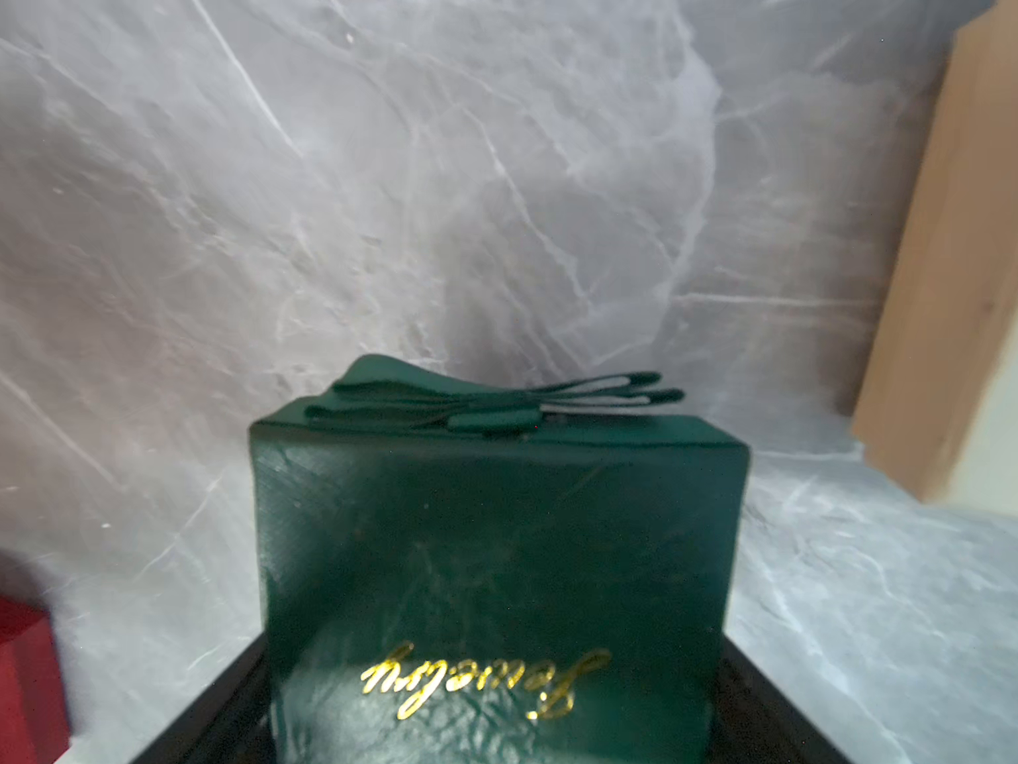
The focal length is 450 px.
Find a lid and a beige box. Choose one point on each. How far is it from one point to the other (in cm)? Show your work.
Lid: pixel (498, 551), depth ≈ 7.4 cm
Beige box: pixel (994, 276), depth ≈ 7.6 cm
Gap across the image ≈ 9.5 cm
Depth gap = 7.6 − 7.4 = 0.2 cm
Total distance = √(gap across the image² + depth gap²) = √(9.5² + 0.2²) = 9.5 cm
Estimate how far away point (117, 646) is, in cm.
20.5
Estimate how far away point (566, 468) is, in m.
0.07
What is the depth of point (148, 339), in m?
0.16
